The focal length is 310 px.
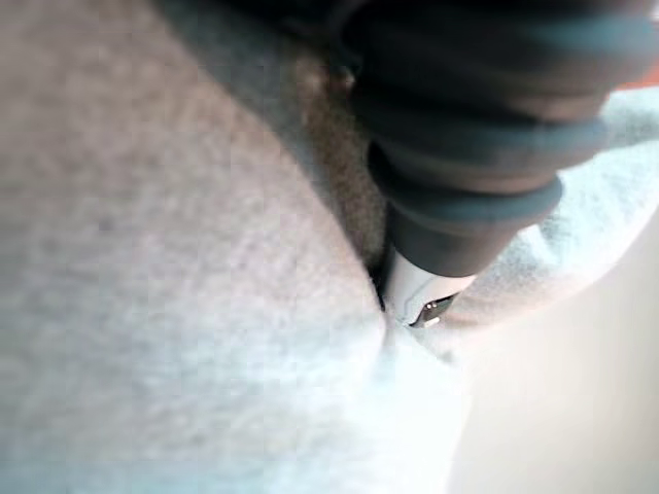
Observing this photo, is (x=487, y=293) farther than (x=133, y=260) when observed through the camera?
Yes

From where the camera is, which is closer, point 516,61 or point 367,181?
point 516,61

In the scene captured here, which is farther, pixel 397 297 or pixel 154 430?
pixel 397 297

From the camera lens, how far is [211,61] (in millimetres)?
56

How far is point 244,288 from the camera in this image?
6.0 centimetres

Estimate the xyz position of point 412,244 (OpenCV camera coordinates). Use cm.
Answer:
(1.7, -0.3, 6.9)

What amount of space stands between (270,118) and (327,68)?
0.019 m

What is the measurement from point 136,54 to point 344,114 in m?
0.041

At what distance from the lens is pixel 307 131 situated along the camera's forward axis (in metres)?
0.070

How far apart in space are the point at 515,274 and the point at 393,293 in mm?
36

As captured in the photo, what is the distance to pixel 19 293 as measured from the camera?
4.5 centimetres

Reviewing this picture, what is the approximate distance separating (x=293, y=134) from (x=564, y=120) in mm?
49

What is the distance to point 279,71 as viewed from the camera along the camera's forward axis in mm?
64

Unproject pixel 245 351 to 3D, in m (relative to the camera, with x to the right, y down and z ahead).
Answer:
(-0.018, 0.019, 0.061)

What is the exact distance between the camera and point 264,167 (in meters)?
0.061

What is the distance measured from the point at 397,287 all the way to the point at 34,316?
0.068m

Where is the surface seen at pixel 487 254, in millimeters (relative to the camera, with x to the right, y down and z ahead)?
(33, 0, 69)

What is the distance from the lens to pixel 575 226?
0.284ft

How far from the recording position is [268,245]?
6.2cm

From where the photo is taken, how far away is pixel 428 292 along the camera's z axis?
76 mm

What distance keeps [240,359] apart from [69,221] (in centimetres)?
3.6
